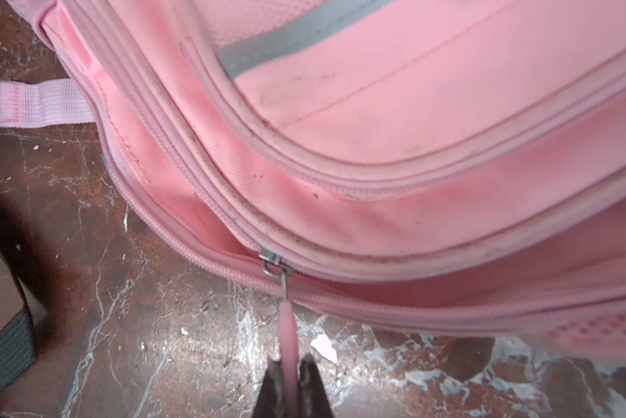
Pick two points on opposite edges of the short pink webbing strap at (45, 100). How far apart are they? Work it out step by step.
Actual size: about 2.6 cm
Opposite edges: (45, 81), (46, 125)
Size in the image = sqrt((46 - 45)^2 + (125 - 81)^2) = 44 px
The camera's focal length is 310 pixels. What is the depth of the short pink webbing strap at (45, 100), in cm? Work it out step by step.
Depth = focal length * actual size / size in the image = 310 * 2.6 / 44 = 18.3 cm
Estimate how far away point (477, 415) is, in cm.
15.0
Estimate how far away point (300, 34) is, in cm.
9.6
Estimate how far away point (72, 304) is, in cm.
18.8
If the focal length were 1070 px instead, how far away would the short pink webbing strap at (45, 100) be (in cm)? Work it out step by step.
Depth = focal length * actual size / size in the image = 1070 * 2.6 / 44 = 63.2 cm
